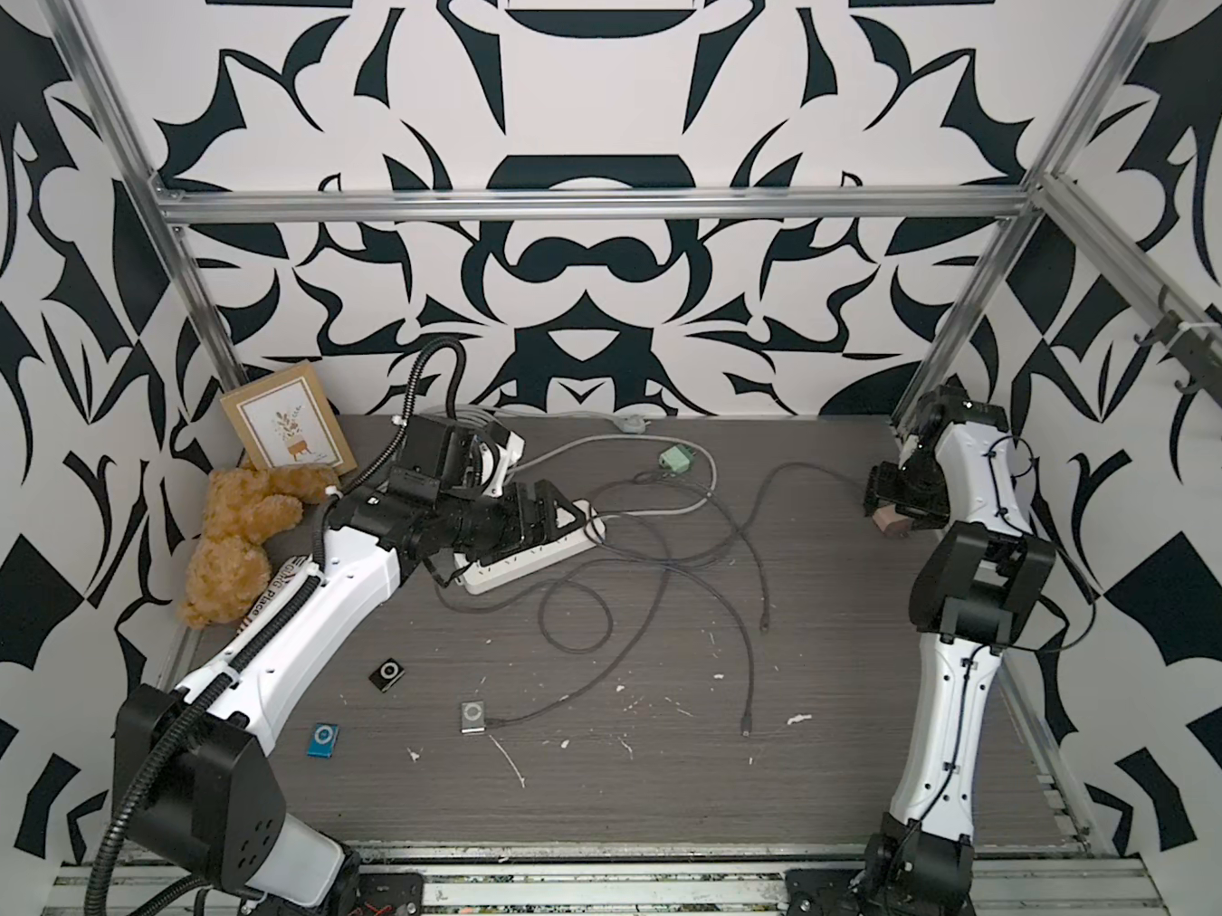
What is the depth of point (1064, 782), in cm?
89.6
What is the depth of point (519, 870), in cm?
78.4
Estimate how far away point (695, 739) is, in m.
0.876
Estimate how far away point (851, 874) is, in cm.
77.3
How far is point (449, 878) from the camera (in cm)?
78.1
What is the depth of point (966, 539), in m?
0.678
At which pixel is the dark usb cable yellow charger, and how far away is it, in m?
(673, 565), 1.030 m
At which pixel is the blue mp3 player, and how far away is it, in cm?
(323, 738), 86.5 cm
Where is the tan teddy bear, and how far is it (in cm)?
(246, 508), 99.0 cm
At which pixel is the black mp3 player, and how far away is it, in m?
(388, 672), 0.921 m
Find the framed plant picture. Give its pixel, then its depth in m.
(284, 419), 1.070 m
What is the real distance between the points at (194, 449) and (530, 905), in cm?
82.0
